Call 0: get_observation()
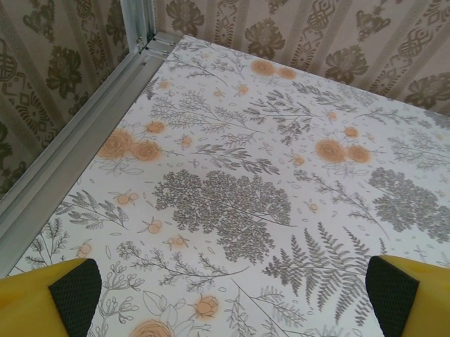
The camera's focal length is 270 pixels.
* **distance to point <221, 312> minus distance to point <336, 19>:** -144mm
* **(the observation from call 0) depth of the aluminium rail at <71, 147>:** 330mm
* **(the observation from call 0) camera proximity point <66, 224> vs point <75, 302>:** point <75, 302>
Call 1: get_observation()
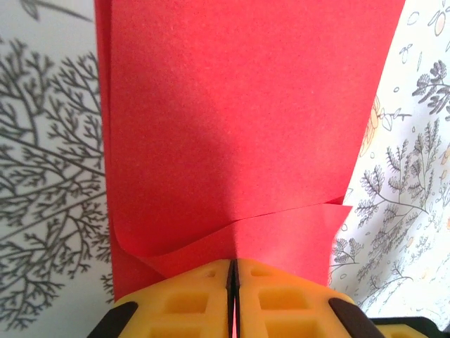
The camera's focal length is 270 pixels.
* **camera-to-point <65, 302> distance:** 64mm
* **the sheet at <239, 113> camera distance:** 76mm
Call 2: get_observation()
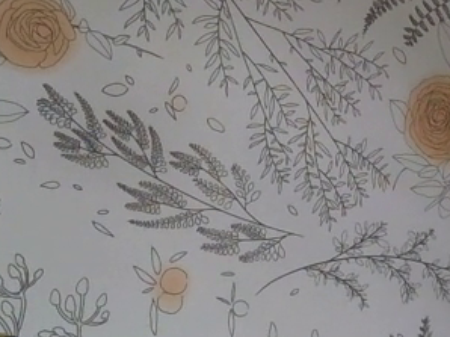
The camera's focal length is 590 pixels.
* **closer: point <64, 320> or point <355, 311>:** point <64, 320>
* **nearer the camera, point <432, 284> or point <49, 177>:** point <49, 177>
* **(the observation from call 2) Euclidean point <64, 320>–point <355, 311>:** 118mm
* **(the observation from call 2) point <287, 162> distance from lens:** 241mm
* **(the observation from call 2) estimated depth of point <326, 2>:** 243mm
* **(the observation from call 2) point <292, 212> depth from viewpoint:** 243mm
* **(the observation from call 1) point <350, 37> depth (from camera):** 91mm
